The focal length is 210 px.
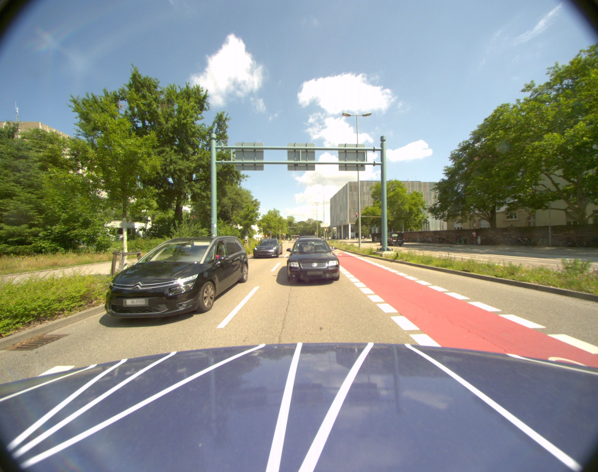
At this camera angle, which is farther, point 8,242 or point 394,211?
point 394,211

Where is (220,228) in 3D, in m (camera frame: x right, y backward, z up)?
(-11.05, -29.05, 1.43)

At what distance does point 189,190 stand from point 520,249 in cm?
3307

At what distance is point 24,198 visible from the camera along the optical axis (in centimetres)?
1170

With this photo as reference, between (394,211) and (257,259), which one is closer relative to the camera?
(257,259)

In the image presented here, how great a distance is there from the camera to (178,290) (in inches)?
151

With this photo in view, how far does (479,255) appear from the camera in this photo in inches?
673

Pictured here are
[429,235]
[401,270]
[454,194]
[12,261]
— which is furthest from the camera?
[429,235]

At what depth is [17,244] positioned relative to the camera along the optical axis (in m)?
12.1

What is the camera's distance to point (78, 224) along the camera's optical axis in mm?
13214

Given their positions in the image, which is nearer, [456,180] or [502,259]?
[502,259]

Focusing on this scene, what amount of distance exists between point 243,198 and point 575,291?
122 ft

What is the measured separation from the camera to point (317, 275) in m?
6.27

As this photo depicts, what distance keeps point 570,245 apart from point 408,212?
119 ft

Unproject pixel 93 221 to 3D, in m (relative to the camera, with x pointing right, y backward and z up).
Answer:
(-12.70, -12.90, 1.05)

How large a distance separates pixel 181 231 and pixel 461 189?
33.8m

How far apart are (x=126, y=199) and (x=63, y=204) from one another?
10.9 m

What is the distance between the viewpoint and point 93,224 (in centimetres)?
1283

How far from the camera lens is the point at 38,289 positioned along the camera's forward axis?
4307 mm

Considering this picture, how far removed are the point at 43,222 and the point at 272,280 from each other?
1469 cm

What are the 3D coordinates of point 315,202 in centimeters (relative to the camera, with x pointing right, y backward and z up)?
(582, -7825, 1332)

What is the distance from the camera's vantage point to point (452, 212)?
32.7 meters

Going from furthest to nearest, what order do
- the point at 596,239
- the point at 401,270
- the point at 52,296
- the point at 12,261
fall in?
the point at 596,239
the point at 12,261
the point at 401,270
the point at 52,296
